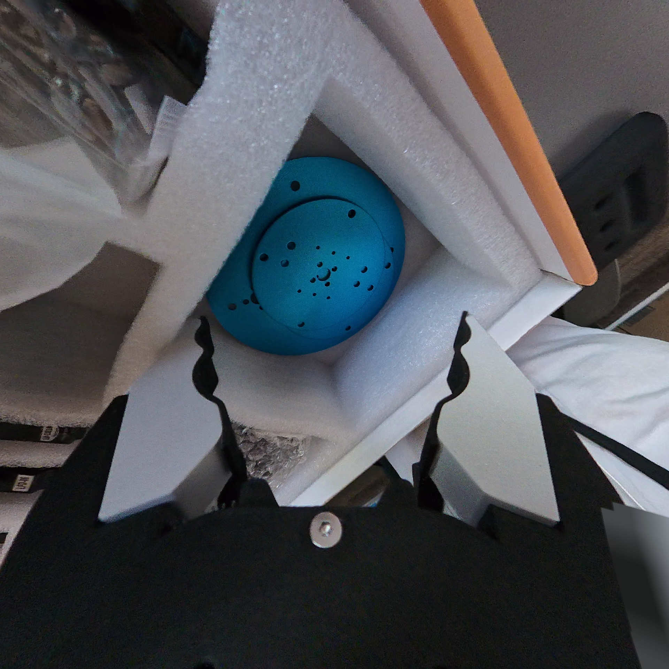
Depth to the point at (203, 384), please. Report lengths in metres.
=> It's roughly 0.096 metres from the lens.
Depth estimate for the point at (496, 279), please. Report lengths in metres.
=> Around 0.139 metres.
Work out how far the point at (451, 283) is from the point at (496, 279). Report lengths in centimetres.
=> Around 2.7 centimetres, point to point.
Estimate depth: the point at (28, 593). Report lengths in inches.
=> It's about 1.8 inches away.
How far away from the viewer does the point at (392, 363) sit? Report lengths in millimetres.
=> 174 millimetres from the camera.
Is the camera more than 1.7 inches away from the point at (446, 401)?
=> yep
